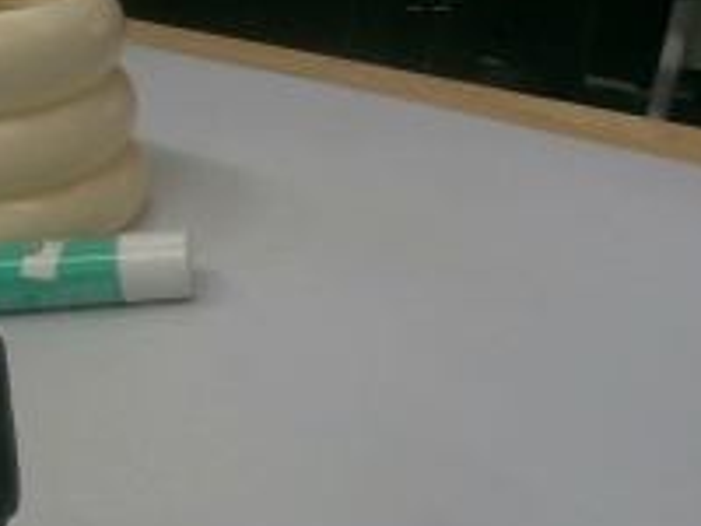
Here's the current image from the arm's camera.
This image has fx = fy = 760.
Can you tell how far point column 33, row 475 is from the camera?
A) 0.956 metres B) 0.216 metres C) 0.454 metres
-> B
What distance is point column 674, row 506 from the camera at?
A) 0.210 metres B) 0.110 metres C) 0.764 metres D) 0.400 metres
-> A
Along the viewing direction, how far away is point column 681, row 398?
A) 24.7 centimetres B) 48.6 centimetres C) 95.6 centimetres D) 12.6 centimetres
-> A
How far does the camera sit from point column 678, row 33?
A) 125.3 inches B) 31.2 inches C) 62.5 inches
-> C
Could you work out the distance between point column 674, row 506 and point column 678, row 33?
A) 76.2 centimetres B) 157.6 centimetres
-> B
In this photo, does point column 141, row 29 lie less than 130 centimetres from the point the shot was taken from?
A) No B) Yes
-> B
